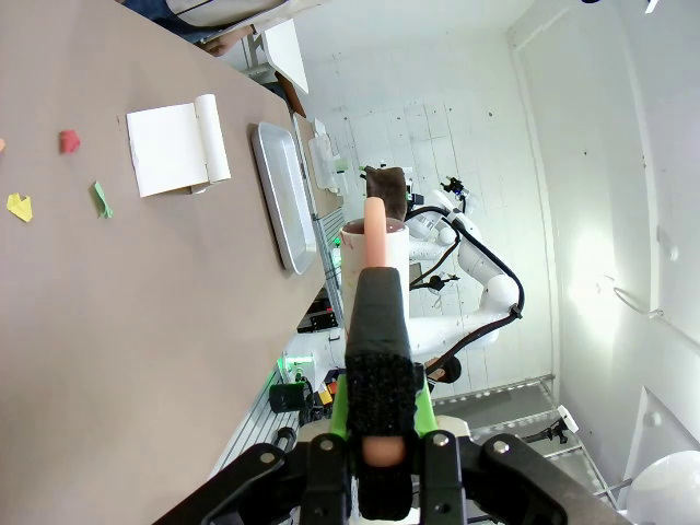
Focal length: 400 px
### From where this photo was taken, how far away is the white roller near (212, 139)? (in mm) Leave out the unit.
432

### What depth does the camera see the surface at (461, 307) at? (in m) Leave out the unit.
3.988

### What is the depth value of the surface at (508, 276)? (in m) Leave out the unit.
1.101

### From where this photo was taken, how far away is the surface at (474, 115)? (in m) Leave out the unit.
3.619

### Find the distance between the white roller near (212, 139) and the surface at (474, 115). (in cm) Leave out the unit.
373.6

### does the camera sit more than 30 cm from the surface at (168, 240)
yes

